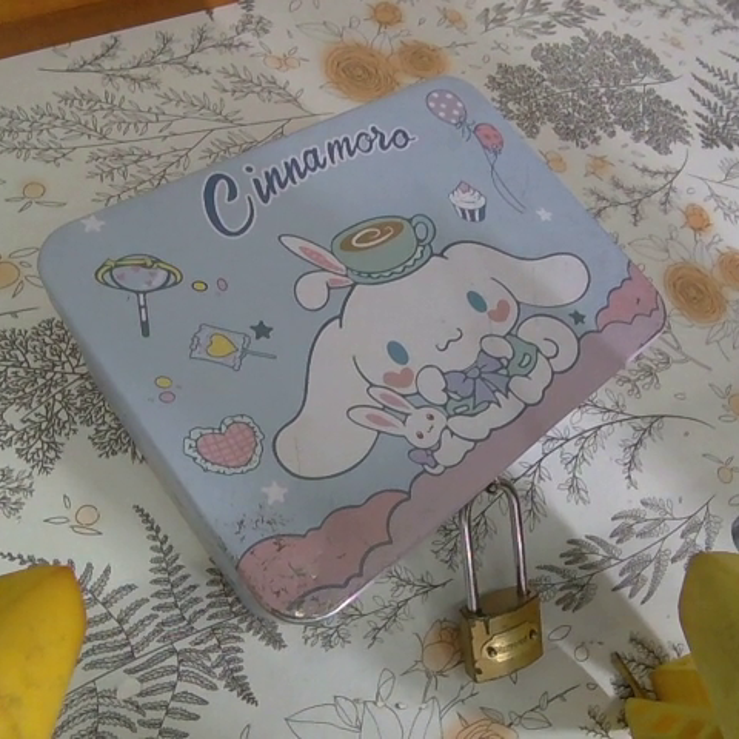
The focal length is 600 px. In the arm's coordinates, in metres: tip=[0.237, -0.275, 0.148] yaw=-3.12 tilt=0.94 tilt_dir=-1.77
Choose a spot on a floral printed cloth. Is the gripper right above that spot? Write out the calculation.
Floral printed cloth: pixel (696, 119)
Going straight down, the gripper lands at: (312, 616)
Gap right in the image ≈ 0.259 m
Gap up in the image ≈ 0.310 m
Image right, in the arm's axes = (cos(yaw), sin(yaw)) = (cos(-3.12), sin(-3.12)) = (-1.000, -0.022)
Image up, in the arm's axes = (-sin(yaw), cos(yaw)) = (0.022, -1.000)
Move = gap right * image right + gap up * image up = 0.259 * (-1.000, -0.022) + 0.310 * (0.022, -1.000) = (-0.252, -0.316) m
Goal = tip + move = (0.237, -0.275) + (-0.252, -0.316) = (-0.015, -0.591) m
Distance to move = sqrt((-0.252)^2 + (-0.316)^2) = 0.404 m
Lined up (within 0.02 m)? 0.404 >= 0.02, so no
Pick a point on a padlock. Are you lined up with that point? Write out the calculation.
Padlock: pixel (502, 622)
Going straight down, the gripper lands at: (312, 616)
Gap right in the image ≈ 0.077 m
Gap up in the image ≈ 0.002 m
Image right, in the arm's axes = (cos(yaw), sin(yaw)) = (cos(-3.12), sin(-3.12)) = (-1.000, -0.022)
Image up, in the arm's axes = (-sin(yaw), cos(yaw)) = (0.022, -1.000)
Move = gap right * image right + gap up * image up = 0.077 * (-1.000, -0.022) + 0.002 * (0.022, -1.000) = (-0.077, -0.004) m
Goal = tip + move = (0.237, -0.275) + (-0.077, -0.004) = (0.160, -0.279) m
Distance to move = sqrt((-0.077)^2 + (-0.004)^2) = 0.077 m
Lined up (within 0.02 m)? 0.077 >= 0.02, so no
